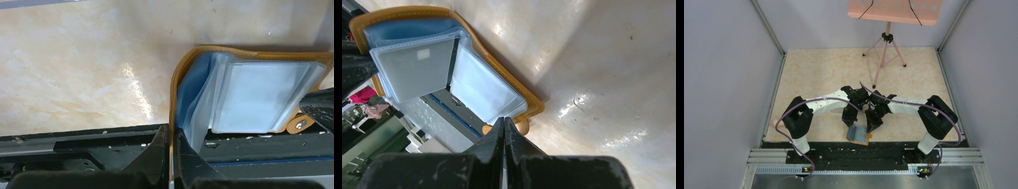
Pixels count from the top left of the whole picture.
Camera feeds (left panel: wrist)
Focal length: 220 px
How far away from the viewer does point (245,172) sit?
31.0 centimetres
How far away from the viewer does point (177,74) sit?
14.5 centimetres
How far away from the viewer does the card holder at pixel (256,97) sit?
17.9 centimetres
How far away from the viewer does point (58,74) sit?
18.7 centimetres
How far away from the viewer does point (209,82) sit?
15.6 centimetres
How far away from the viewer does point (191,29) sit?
14.8 centimetres
